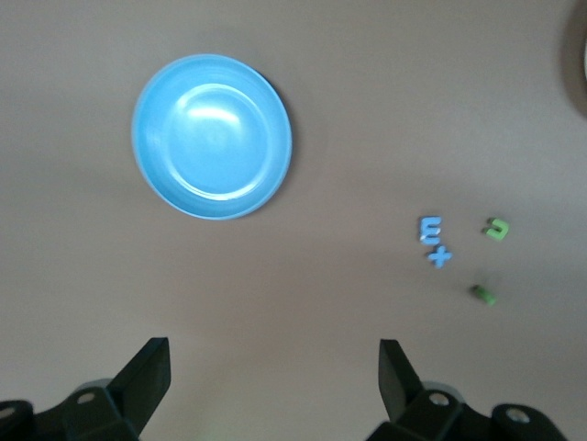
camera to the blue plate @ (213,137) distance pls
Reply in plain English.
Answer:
The distance between the lens and the blue plate @ (213,137) is 0.454m.
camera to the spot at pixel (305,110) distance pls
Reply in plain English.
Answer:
The distance between the lens and the spot at pixel (305,110) is 0.445m.
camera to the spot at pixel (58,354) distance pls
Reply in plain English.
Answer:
The distance between the lens and the spot at pixel (58,354) is 0.560m.
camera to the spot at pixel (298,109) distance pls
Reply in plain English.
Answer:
The distance between the lens and the spot at pixel (298,109) is 0.445m.
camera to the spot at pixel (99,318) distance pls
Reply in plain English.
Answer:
The distance between the lens and the spot at pixel (99,318) is 0.539m.
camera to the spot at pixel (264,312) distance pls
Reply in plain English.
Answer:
The distance between the lens and the spot at pixel (264,312) is 0.518m.
